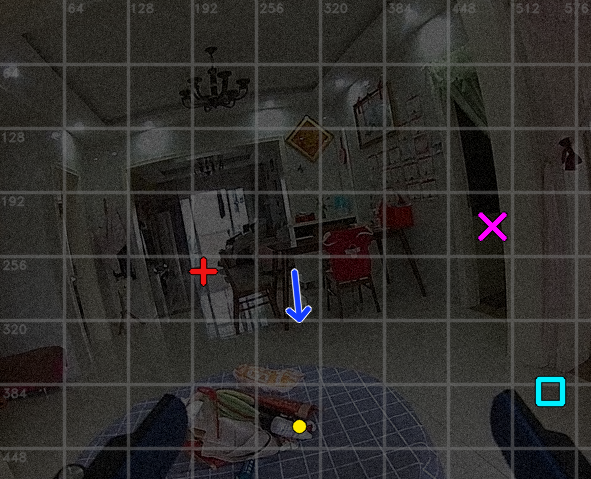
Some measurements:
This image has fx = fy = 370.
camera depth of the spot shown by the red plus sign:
17.5ft
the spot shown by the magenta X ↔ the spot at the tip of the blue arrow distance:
6.6ft
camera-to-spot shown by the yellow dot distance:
1.5ft
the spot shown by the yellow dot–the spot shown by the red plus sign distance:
16.6ft
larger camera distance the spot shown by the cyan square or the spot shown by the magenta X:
the spot shown by the magenta X
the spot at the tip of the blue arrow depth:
11.6ft
